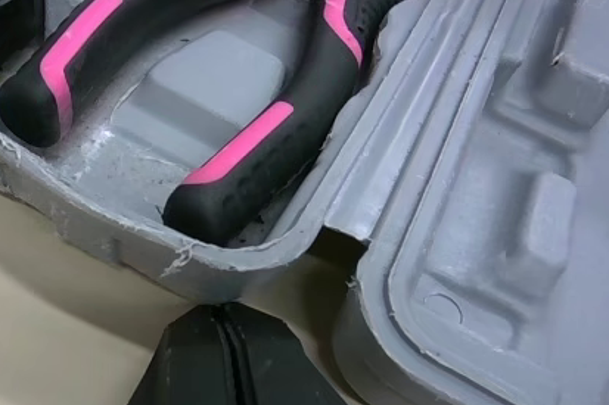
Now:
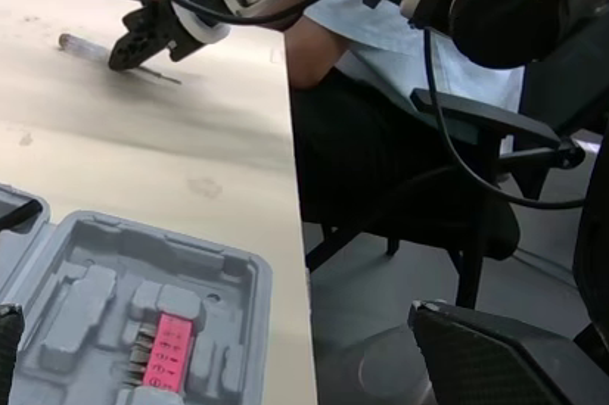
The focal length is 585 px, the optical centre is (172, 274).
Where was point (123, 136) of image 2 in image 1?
out of view
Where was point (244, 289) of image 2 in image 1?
out of view
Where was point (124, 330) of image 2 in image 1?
out of view
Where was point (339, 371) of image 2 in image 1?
out of view
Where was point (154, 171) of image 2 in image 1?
out of view
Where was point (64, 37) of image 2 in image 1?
out of view
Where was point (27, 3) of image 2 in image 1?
out of view
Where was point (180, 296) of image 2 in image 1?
out of view
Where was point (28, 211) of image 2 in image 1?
out of view
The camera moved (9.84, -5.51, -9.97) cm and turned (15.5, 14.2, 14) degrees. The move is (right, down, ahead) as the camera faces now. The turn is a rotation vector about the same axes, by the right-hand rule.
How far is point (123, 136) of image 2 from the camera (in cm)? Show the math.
Same point in image 1: out of view, so can't triangulate
Depth by eye ≈ 42.9 cm
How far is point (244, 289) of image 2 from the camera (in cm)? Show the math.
Same point in image 1: out of view, so can't triangulate
Depth by eye ≈ 31.1 cm
